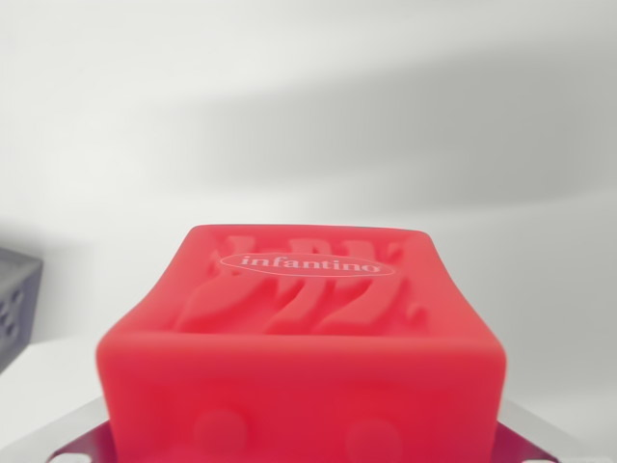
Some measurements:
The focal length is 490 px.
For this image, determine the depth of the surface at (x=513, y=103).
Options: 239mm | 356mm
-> 239mm
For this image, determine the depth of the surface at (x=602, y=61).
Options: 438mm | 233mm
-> 233mm
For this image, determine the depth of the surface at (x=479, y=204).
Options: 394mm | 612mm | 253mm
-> 253mm
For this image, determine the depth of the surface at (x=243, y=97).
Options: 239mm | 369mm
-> 239mm
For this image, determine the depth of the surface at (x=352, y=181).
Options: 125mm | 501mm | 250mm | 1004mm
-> 250mm
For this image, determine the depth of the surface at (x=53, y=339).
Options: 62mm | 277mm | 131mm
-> 277mm
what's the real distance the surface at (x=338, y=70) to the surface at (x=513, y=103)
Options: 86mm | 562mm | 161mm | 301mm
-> 86mm
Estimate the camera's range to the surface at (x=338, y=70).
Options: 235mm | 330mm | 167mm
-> 235mm
